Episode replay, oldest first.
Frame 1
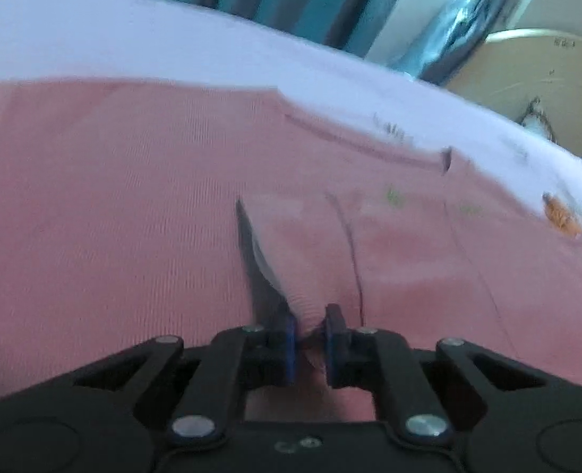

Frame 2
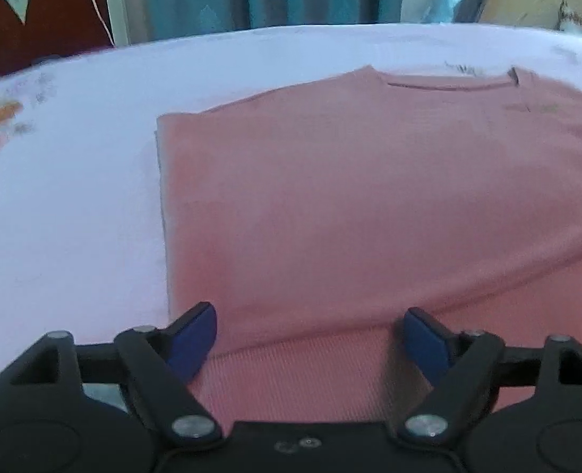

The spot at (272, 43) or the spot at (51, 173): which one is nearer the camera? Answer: The spot at (51, 173) is closer to the camera.
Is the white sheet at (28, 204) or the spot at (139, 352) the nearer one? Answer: The spot at (139, 352), it seems.
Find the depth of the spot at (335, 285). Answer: 0.167 m from the camera.
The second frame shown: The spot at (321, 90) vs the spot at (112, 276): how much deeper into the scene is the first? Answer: The spot at (321, 90) is 0.133 m farther back.
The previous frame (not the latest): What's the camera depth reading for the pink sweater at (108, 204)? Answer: The camera is 0.157 m from the pink sweater at (108, 204).
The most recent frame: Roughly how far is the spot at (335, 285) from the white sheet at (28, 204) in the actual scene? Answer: Best guess: 0.200 m.
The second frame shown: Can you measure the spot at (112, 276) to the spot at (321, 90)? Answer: Straight line: 0.222 m.
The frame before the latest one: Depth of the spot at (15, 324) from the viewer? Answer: Around 0.106 m.
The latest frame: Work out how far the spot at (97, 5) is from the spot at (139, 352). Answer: It's about 1.356 m.
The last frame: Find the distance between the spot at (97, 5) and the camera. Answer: Depth: 1.018 m.
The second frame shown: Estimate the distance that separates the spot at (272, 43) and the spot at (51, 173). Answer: That's roughly 0.278 m.
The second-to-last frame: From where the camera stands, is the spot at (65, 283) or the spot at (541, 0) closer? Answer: the spot at (65, 283)
